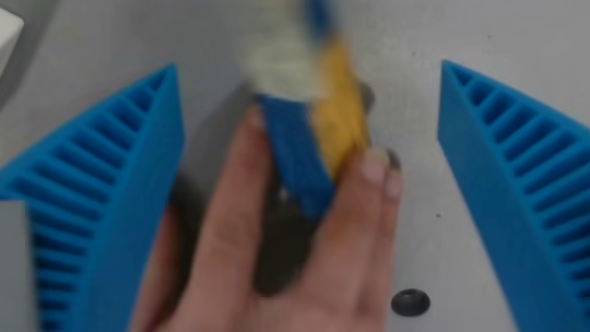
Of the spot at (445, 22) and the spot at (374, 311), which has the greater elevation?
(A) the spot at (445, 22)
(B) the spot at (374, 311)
B
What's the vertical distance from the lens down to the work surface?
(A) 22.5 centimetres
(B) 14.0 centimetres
A
